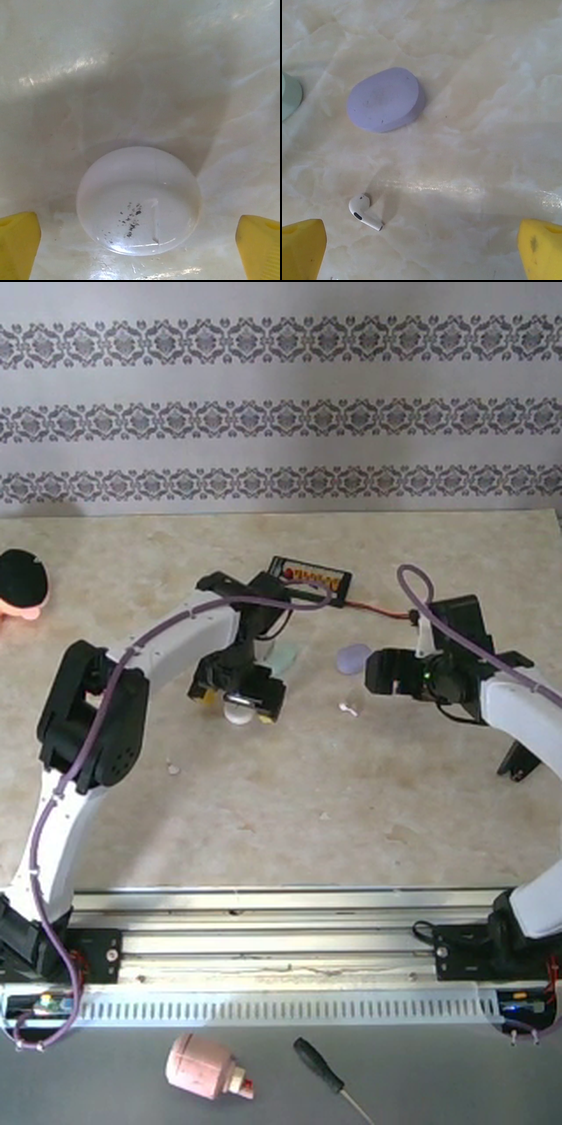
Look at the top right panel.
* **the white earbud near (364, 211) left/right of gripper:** Left
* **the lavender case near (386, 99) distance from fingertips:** 101 mm
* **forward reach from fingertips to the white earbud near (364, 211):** 74 mm
